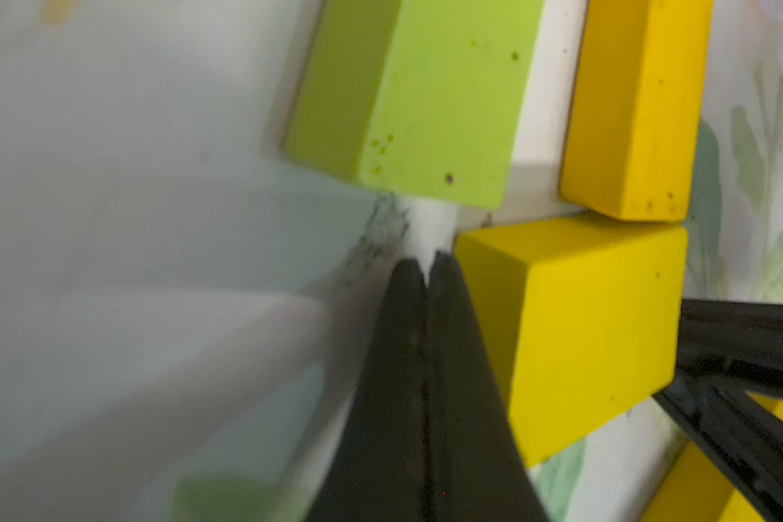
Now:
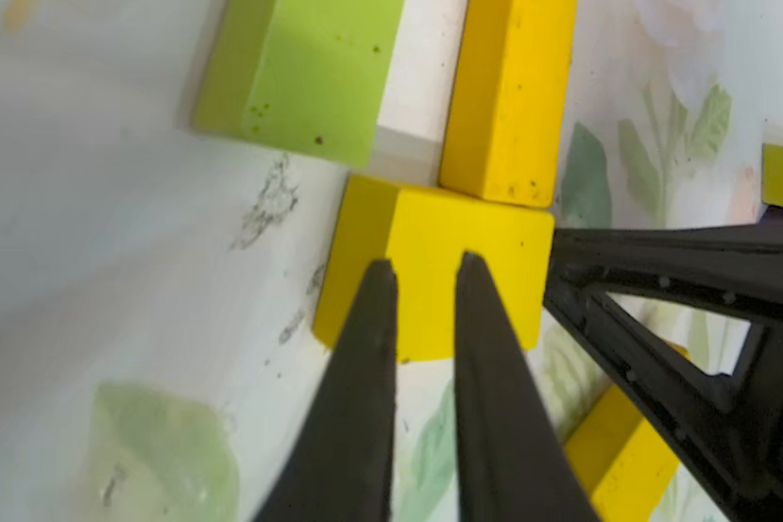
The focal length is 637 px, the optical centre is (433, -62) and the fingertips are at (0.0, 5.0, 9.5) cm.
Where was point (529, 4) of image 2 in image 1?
out of view
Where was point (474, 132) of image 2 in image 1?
[606, 136]
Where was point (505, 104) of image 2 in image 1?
[645, 102]
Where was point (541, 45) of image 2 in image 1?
[682, 29]
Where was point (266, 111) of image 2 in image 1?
[390, 145]
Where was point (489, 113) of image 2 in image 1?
[628, 115]
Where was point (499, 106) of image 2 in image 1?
[639, 105]
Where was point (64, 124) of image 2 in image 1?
[125, 154]
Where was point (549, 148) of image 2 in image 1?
[686, 153]
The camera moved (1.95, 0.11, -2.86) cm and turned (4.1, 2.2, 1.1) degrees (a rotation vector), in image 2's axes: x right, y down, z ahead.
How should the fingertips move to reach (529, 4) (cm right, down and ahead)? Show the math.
Same point in image 1: out of view, so can't triangulate
Depth by eye ≈ 15.7 cm
Right of the camera = (x - centre x) · depth / focal length = (529 - 433) · 15.7 / 637 = 2.4 cm
Down from the camera = (y - centre y) · depth / focal length = (4 - (-62)) · 15.7 / 637 = 1.6 cm
From the fingertips = (right, down, depth) - fingertips = (2.4, 1.6, 15.7) - (0.0, 5.0, 9.5) = (2.4, -3.4, 6.2) cm
Between the fingers? no
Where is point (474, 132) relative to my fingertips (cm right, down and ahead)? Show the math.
Same point in image 1: (606, 136)
Lens distortion: small
Corrected for the turn = (606, 136) rotated by (-4.1, -2.2, -1.1) degrees = (588, 182)
Shift in x = 588 - 474 = 114 px
Pixels from centre = 588 - 433 = 155 px
Depth = (focal length · move right - pixels from centre · move ahead) / shift = (637 · 1.95 - 155 · (-2.86)) / 114 = (1242.15 - (-443.3)) / 114 = 1685.45 / 114 = 14.8 cm
Right of the camera ≈ 1.0 cm
Down from the camera ≈ 4.2 cm
From the fingertips = (right, down, depth) - fingertips = (1.0, 4.2, 14.8) - (0.0, 5.0, 9.5) = (1.0, -0.8, 5.3) cm
Between the fingers? no
